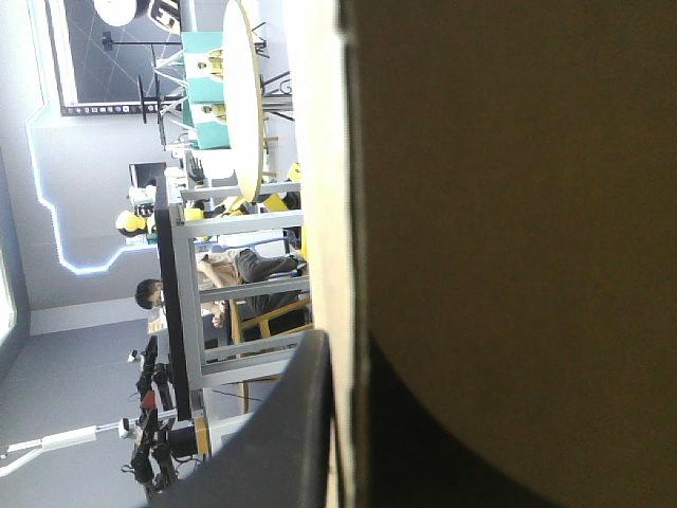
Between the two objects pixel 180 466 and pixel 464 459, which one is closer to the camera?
pixel 464 459

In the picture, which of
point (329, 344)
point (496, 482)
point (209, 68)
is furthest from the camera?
point (209, 68)

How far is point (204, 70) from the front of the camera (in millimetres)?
2734

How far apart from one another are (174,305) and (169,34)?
3.04 meters

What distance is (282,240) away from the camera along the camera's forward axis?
356.1cm

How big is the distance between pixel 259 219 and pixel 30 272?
3442 millimetres

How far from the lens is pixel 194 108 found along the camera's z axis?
279.8 centimetres

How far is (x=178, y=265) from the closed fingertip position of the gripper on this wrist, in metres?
1.60

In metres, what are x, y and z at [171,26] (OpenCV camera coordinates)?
(-1.242, -1.542, 4.039)

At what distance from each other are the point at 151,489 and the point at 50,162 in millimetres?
3151

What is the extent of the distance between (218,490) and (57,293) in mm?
4860

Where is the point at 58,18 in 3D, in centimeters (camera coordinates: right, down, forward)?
(-201.8, -153.8, 387.6)

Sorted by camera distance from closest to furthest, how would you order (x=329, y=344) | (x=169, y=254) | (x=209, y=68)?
(x=329, y=344) → (x=169, y=254) → (x=209, y=68)

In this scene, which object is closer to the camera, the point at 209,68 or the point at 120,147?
the point at 209,68

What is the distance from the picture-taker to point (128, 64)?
4.03 metres

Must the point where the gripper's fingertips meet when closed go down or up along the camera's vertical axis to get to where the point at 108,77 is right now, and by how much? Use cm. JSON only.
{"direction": "up", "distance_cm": 118.1}

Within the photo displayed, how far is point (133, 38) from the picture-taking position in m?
3.99

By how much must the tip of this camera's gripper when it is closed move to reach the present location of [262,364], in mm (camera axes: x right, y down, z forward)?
(-248, 442, 1696)

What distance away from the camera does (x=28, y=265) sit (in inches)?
167.52

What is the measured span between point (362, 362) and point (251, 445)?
3.0 cm

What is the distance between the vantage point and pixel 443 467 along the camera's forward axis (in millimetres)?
66

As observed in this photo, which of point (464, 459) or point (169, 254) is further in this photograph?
point (169, 254)

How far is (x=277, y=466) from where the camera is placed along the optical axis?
2.63 inches

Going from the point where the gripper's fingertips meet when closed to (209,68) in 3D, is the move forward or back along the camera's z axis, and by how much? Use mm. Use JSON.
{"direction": "forward", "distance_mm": 2600}

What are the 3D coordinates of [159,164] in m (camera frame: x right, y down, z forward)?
(-1.391, -0.505, 4.177)

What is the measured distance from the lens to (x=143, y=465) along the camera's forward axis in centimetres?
171.8

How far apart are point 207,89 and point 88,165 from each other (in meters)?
1.86
